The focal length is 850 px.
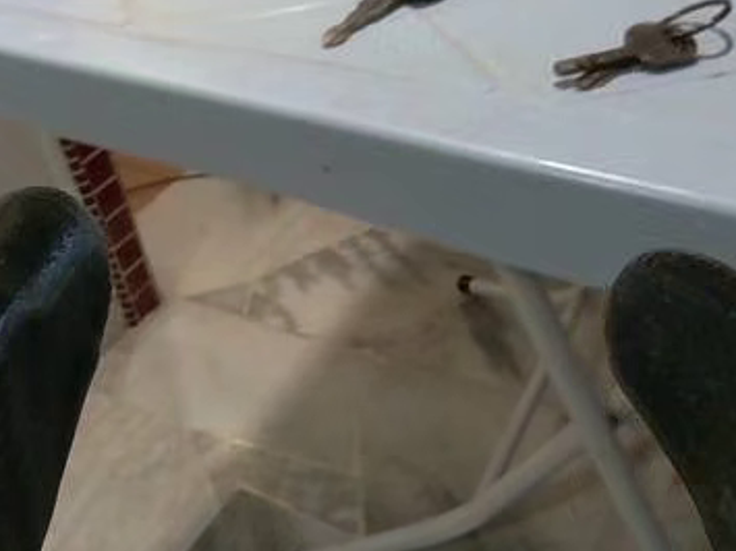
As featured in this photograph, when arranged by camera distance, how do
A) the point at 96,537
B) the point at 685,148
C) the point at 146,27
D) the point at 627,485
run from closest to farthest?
the point at 685,148 → the point at 146,27 → the point at 627,485 → the point at 96,537

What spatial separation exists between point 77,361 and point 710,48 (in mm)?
269

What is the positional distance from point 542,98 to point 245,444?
866 millimetres

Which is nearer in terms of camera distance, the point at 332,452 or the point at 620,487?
the point at 620,487

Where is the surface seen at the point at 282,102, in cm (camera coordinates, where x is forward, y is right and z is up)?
(30.5, -3.1, 6.4)

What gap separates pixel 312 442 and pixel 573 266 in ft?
2.739

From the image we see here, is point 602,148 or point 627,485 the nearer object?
point 602,148

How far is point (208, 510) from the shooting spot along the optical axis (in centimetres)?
101.8

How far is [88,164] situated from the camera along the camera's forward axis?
1070 mm

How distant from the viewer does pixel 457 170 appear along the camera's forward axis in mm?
278

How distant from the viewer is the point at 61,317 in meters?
0.084

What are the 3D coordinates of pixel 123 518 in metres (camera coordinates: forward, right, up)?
(1.018, -0.294, -0.291)

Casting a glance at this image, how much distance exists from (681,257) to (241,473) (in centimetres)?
99.8

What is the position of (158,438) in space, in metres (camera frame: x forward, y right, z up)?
(1.099, -0.272, -0.210)

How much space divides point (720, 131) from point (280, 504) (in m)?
0.842

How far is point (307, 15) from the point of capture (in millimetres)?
355

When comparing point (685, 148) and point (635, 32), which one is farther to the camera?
point (635, 32)

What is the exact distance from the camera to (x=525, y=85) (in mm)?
294

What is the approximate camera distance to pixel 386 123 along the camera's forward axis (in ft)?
0.940

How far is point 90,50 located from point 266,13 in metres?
0.079

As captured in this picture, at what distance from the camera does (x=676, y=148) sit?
0.847 feet

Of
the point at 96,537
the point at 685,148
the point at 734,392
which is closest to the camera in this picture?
the point at 734,392

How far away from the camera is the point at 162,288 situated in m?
1.304
